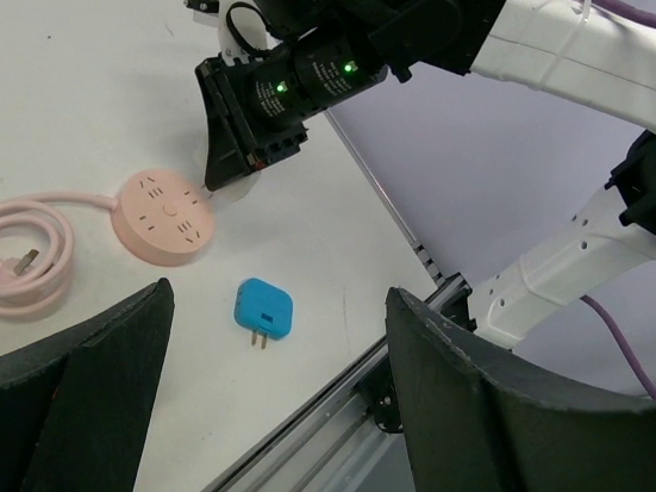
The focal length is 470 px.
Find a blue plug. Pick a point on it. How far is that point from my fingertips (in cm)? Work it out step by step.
Where the fingertips would meet: pixel (278, 295), depth ≈ 14.9 cm
Blue plug: pixel (263, 305), depth ≈ 50.5 cm
Forward = object depth - fingertip depth = 50.5 - 14.9 = 35.6 cm
Right of the fingertips ≈ -3.0 cm
Down from the fingertips ≈ 5.3 cm
Total distance = √(forward² + right² + down²) = √(35.6² + (-3.0)² + 5.3²) = 36.1 cm
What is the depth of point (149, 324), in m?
0.13
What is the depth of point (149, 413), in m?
0.13
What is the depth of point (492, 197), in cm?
77.1
